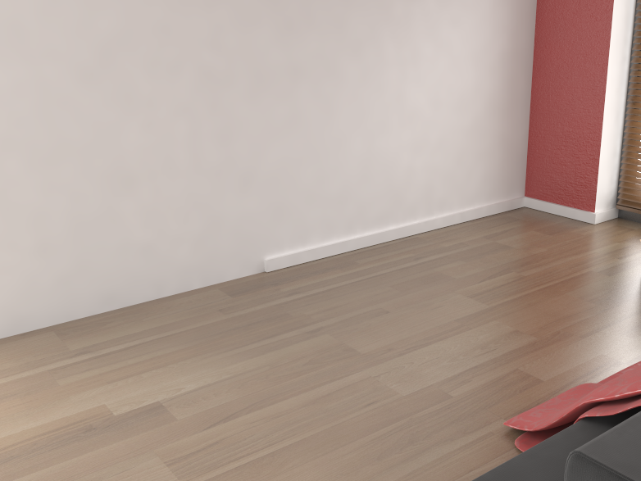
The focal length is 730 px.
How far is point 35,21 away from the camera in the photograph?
2610 millimetres

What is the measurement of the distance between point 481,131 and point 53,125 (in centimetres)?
239

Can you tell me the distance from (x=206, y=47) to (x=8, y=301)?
1.28 m

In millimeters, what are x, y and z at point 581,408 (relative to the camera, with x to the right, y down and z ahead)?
(689, 443, 1921)

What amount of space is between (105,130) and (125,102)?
0.14 metres

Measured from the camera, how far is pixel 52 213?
2818 mm

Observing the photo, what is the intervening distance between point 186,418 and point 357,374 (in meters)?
0.60

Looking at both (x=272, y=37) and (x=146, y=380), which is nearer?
(x=146, y=380)

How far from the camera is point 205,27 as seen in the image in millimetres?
2994

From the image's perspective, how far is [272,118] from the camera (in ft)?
10.8

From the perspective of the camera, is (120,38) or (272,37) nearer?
(120,38)

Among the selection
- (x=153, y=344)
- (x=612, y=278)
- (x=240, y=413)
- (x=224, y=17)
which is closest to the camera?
(x=240, y=413)

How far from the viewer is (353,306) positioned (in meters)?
3.06

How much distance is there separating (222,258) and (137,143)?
0.67m

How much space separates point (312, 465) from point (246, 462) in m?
0.18

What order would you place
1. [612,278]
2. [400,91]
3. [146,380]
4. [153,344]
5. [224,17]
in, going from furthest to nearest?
[400,91]
[612,278]
[224,17]
[153,344]
[146,380]

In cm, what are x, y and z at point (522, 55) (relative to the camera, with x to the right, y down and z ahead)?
(118, -108, 418)

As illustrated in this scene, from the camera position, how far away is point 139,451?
6.86ft

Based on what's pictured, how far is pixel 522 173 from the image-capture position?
14.6 ft

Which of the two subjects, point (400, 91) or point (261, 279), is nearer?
point (261, 279)

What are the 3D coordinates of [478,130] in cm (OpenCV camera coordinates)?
(90, -63, 411)

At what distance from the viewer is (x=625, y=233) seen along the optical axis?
395cm

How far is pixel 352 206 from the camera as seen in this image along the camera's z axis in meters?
3.70
